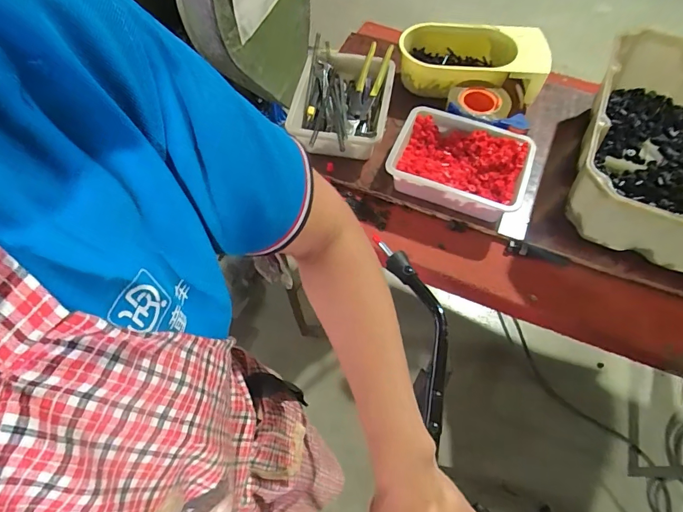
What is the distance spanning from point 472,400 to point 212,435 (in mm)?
1254

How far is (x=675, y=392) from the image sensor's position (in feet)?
4.276

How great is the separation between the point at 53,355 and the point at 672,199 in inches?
34.54

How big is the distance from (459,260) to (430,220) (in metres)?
0.095

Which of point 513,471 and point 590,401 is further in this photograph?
point 590,401

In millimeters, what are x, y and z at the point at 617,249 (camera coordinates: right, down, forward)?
(464, -10, 682)

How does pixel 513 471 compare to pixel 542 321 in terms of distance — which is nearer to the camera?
pixel 542 321

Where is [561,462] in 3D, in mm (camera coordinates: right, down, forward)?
(686, 643, 1265)

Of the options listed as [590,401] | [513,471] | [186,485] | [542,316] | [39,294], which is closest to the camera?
[39,294]

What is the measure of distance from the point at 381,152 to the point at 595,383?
1.191m

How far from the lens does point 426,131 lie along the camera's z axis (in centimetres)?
78.5

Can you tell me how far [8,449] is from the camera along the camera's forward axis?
0.472ft

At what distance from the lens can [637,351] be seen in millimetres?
628

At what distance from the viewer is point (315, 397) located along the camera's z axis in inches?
52.23

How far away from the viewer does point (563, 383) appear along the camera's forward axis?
144.7 cm

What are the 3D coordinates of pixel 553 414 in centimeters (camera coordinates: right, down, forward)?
(68.4, 51.2, 131.4)

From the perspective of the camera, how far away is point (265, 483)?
0.431m

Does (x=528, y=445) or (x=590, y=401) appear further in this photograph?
(x=590, y=401)

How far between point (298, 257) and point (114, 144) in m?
0.212

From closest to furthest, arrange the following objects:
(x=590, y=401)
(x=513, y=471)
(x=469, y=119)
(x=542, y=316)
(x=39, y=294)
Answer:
(x=39, y=294) → (x=542, y=316) → (x=469, y=119) → (x=513, y=471) → (x=590, y=401)

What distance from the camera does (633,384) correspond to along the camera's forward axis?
1362 mm

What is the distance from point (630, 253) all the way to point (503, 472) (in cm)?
89.4

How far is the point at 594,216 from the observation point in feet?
2.107
